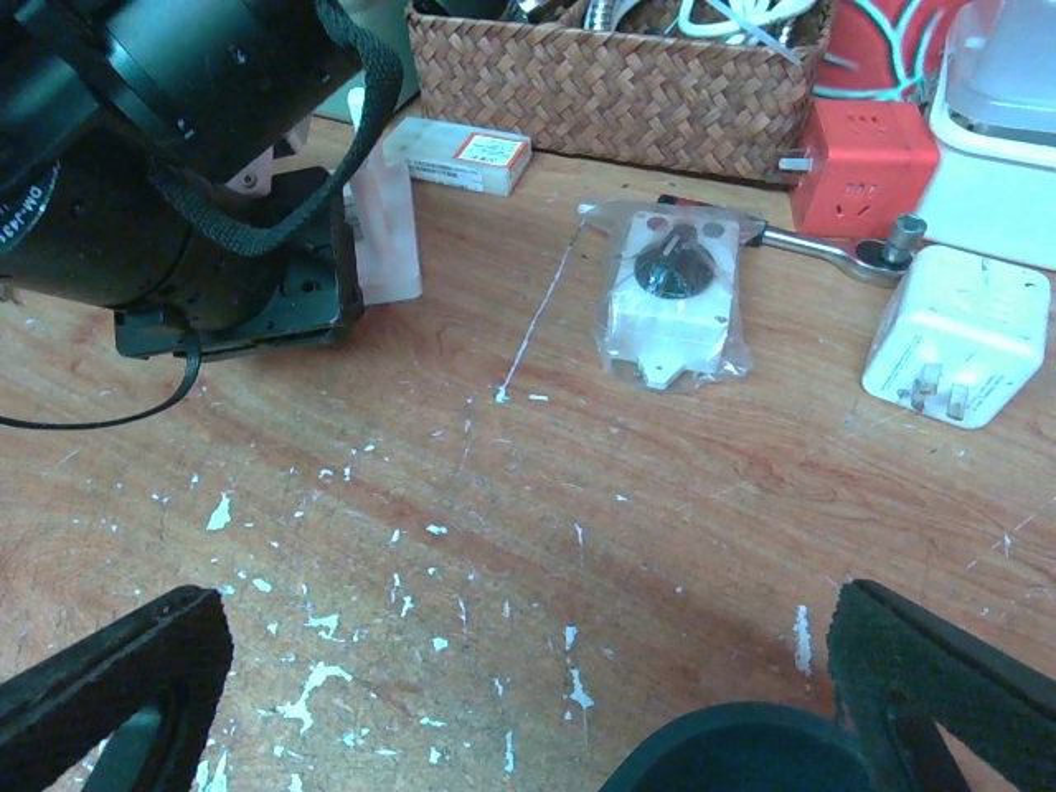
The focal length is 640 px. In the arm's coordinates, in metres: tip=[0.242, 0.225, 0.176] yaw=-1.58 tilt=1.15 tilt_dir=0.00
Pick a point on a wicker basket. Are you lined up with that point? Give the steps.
Wicker basket: pixel (669, 103)
Going straight down, the gripper lands at: (542, 784)
Gap right in the image ≈ 0.080 m
Gap up in the image ≈ 0.350 m
Image right, in the arm's axes = (cos(yaw), sin(yaw)) = (cos(-1.58), sin(-1.58)) = (-0.009, -1.000)
Image up, in the arm's axes = (-sin(yaw), cos(yaw)) = (1.000, -0.009)
Move = gap right * image right + gap up * image up = 0.080 * (-0.009, -1.000) + 0.350 * (1.000, -0.009) = (0.349, -0.083) m
Goal = tip + move = (0.242, 0.225) + (0.349, -0.083) = (0.591, 0.142) m
Length of the move = sqrt(0.349^2 + (-0.083)^2) = 0.359 m
Lined up (within 0.02 m)? 0.359 >= 0.02, so no
